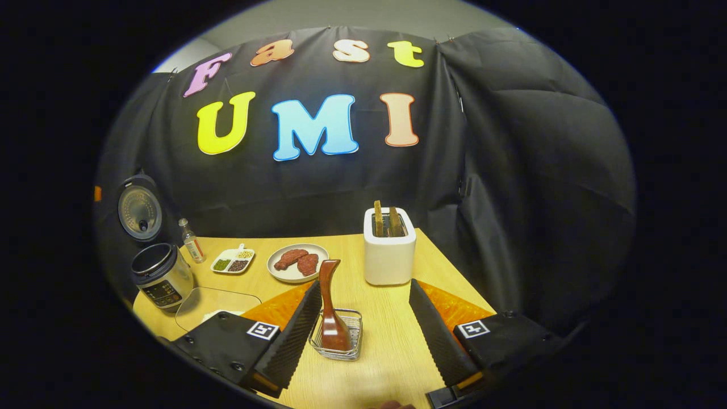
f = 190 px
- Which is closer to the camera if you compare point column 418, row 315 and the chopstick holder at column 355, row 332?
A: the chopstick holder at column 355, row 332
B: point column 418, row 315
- B: point column 418, row 315
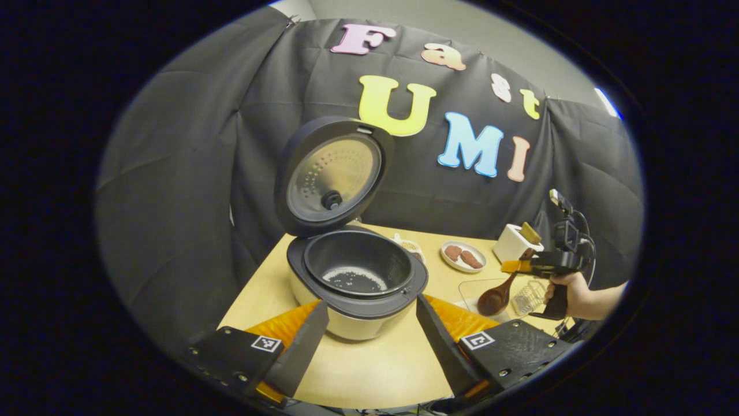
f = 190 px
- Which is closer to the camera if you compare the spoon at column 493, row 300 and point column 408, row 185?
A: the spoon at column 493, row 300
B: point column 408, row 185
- A: the spoon at column 493, row 300
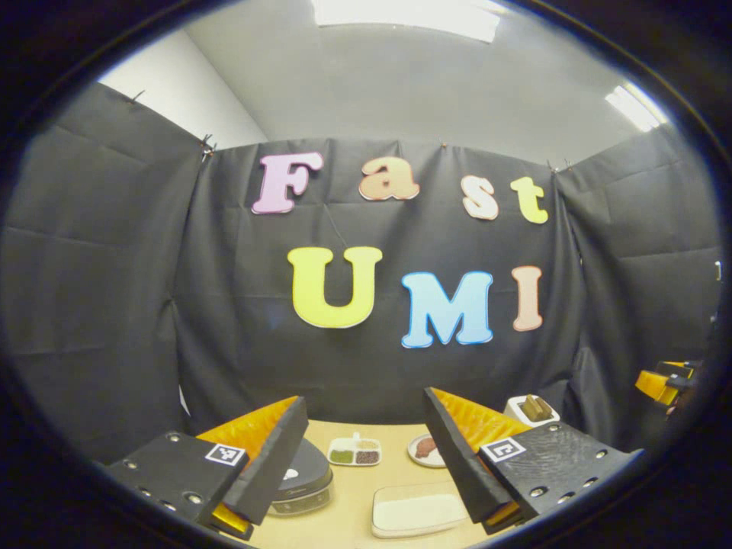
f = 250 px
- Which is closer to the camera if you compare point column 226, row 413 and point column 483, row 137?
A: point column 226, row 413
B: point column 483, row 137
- A: point column 226, row 413
